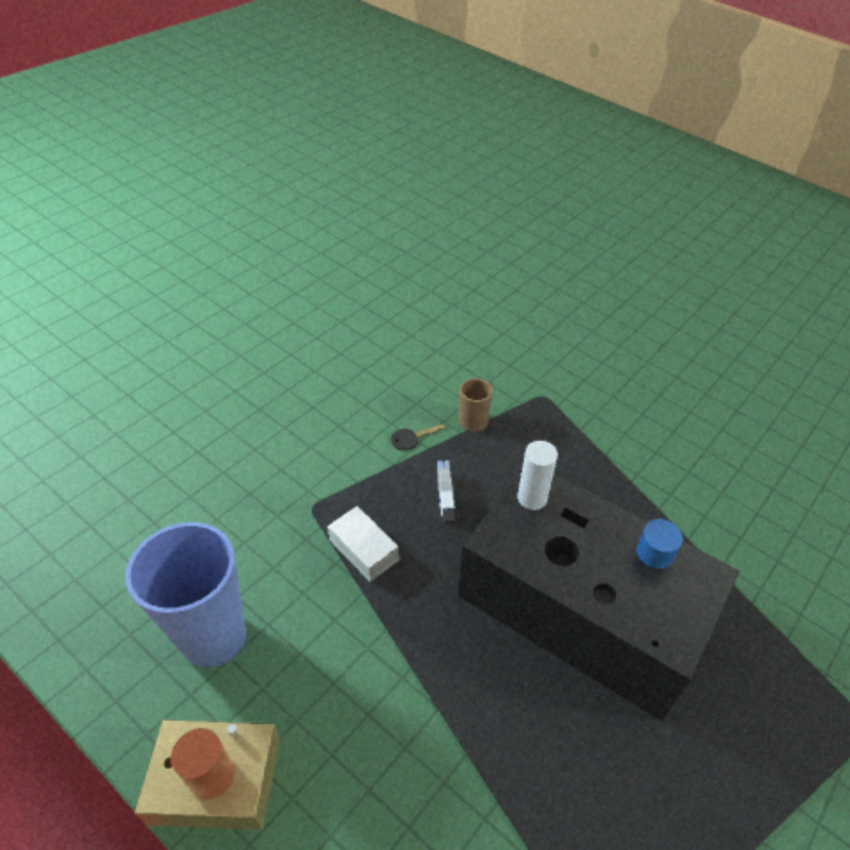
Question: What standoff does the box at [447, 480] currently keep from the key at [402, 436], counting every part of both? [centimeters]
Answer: approximately 4 centimetres

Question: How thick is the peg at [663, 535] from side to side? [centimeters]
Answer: approximately 3 centimetres

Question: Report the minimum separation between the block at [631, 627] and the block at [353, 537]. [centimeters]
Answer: approximately 6 centimetres

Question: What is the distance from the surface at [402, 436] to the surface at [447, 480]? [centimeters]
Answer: approximately 8 centimetres

